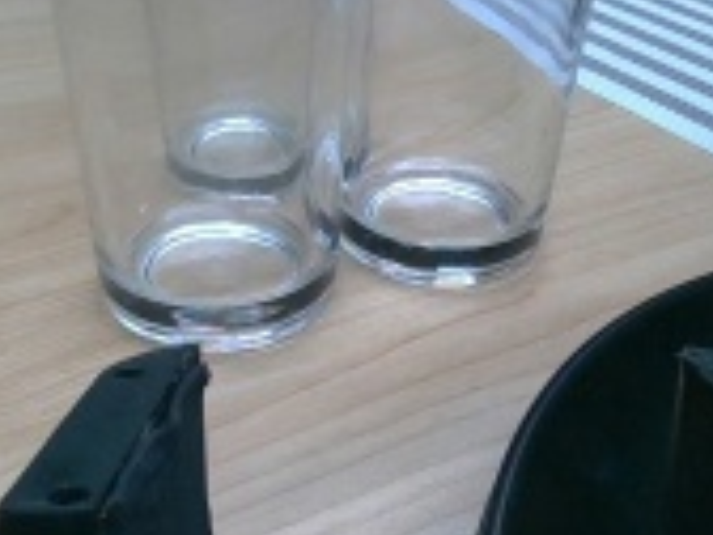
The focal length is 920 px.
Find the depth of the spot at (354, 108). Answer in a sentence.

From the look of it, the spot at (354, 108) is 209 mm from the camera.

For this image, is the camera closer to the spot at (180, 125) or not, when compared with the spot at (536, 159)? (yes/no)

yes

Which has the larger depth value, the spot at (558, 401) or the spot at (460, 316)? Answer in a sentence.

Between the spot at (558, 401) and the spot at (460, 316), the object deeper in the scene is the spot at (460, 316).

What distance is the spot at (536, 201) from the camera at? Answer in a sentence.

From where the picture was taken, the spot at (536, 201) is about 238 mm away.

